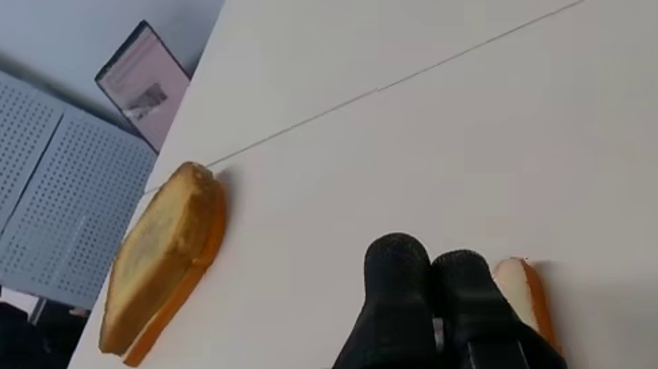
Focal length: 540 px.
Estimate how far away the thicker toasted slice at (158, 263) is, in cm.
39.2
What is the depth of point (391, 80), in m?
0.287
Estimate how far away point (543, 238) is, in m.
0.169
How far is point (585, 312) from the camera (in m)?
0.148
